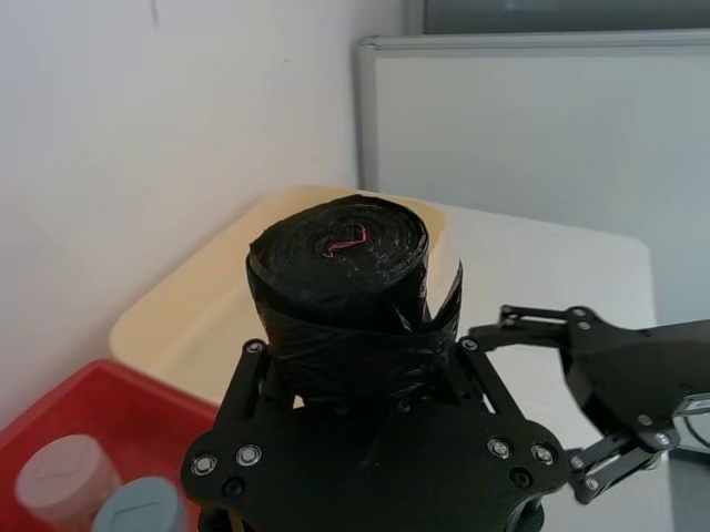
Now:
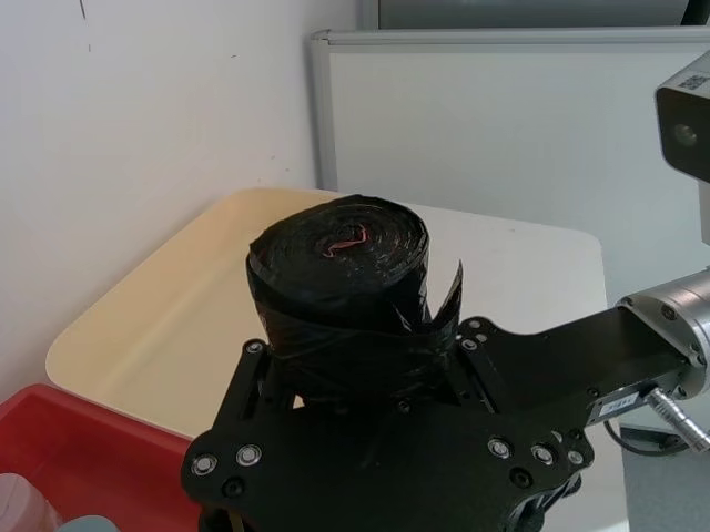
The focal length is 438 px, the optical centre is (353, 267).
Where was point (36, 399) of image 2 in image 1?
[101, 373]
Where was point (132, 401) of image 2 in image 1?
[184, 380]
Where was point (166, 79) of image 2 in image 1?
[224, 81]
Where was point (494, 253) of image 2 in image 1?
[536, 254]
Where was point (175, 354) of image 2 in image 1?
[224, 339]
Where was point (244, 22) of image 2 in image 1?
[296, 28]
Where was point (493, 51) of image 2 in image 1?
[540, 53]
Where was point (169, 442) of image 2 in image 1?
hidden
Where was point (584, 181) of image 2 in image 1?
[633, 184]
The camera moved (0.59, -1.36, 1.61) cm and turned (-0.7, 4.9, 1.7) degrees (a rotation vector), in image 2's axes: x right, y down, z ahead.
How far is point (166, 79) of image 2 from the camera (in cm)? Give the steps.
Same point in image 1: (224, 81)
Lens distortion: small
Without the rotation = (224, 81) rotated by (0.7, -4.9, -1.7) degrees = (175, 74)
Disparity in x = 175 - 166 = 9 px, too small to triangulate
Depth by eye: about 52.2 cm
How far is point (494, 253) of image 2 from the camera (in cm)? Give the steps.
Same point in image 1: (536, 254)
Lens distortion: small
Without the rotation = (536, 254) rotated by (0.7, -4.9, -1.7) degrees = (493, 244)
Disparity in y = 244 - 253 = -9 px, too small to triangulate
Depth by eye: about 70.2 cm
